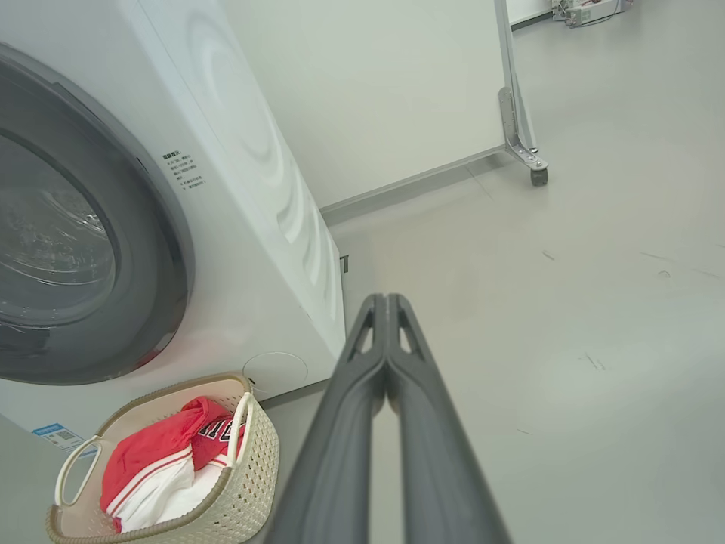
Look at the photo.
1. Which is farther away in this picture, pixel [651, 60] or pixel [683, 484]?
Pixel [651, 60].
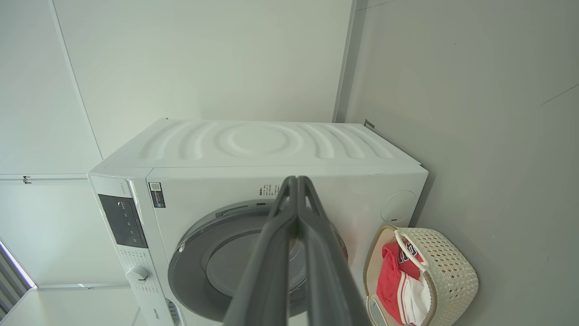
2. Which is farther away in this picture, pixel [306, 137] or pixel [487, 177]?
Pixel [306, 137].
